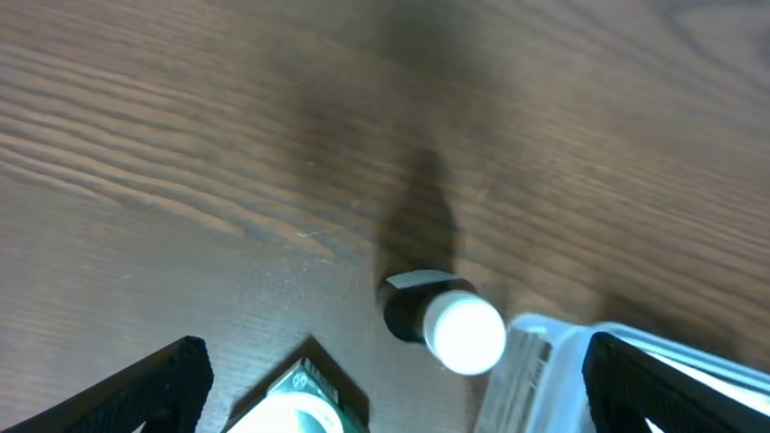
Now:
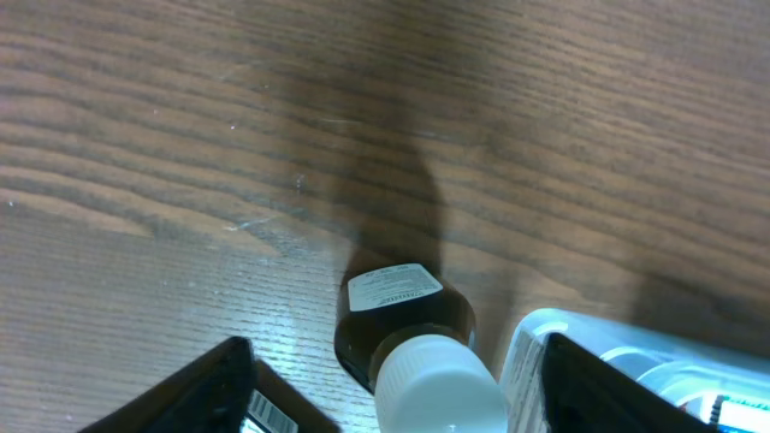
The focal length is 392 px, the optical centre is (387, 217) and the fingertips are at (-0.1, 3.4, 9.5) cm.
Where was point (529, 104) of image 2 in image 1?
[522, 162]
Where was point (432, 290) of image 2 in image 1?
[452, 278]
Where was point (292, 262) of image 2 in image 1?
[345, 264]
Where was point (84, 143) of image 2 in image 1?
[206, 166]
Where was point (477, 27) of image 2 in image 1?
[486, 107]
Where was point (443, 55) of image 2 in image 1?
[461, 123]
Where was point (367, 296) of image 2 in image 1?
[407, 280]
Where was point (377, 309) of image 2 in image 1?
[415, 286]
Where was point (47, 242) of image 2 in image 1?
[170, 233]
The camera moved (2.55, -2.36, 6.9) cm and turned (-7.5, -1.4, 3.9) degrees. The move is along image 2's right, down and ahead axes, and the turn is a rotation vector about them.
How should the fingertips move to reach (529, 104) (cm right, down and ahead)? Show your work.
In image 1: (522, 162)
Lens distortion: small
Without the rotation = (522, 162) rotated by (7.5, 1.4, -3.9) degrees = (531, 98)
Shift in y = 98 − 104 = -6 px, too small to triangulate
Estimated depth ≈ 20.0 cm
Right of the camera = (x − centre x) × depth ÷ focal length = (529 − 387) × 20.0 ÷ 392 = 7.2 cm
Down from the camera = (y − centre y) × depth ÷ focal length = (104 − 217) × 20.0 ÷ 392 = -5.8 cm
From the fingertips = (right, down, depth) − fingertips = (7.2, -5.8, 20.0) − (-0.1, 3.4, 9.5) = (7.3, -9.2, 10.5) cm
Is that point where the fingertips would close? no
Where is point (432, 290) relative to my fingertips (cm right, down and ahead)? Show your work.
In image 1: (452, 278)
Lens distortion: small
Without the rotation = (452, 278) rotated by (7.5, 1.4, -3.9) degrees = (463, 222)
Shift in y = 222 − 290 = -68 px
Pixels from centre = 222 − 217 = 5 px
Depth = (focal length × move down − pixels from centre × move ahead) ÷ shift = (392 × (-2.36) − 5 × 6.9) ÷ (-68) = (-925.12 − 34.5) ÷ (-68) = -959.62 ÷ (-68) = 14.1 cm
Right of the camera = (x − centre x) × depth ÷ focal length = (432 − 387) × 14.1 ÷ 392 = 1.6 cm
Down from the camera = (y − centre y) × depth ÷ focal length = (290 − 217) × 14.1 ÷ 392 = 2.6 cm
From the fingertips = (right, down, depth) − fingertips = (1.6, 2.6, 14.1) − (-0.1, 3.4, 9.5) = (1.7, -0.8, 4.6) cm
Is that point where the fingertips would close? no
